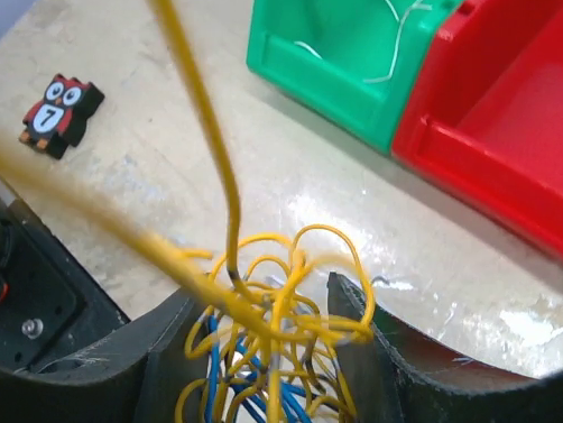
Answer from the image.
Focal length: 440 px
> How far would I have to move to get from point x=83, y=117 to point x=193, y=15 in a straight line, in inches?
About 5.1 inches.
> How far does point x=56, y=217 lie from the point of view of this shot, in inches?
About 13.5 inches.
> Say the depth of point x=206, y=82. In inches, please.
About 13.7 inches.
